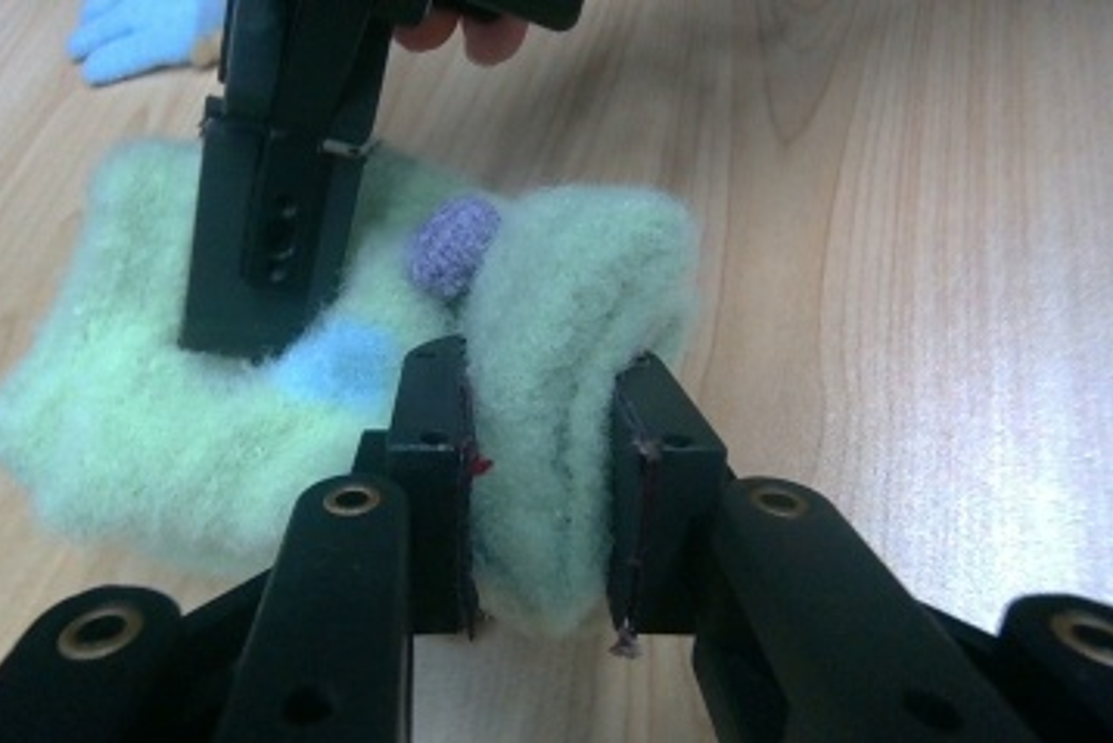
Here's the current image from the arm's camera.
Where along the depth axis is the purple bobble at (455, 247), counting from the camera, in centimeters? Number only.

9.8

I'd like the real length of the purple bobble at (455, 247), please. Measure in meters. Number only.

0.017

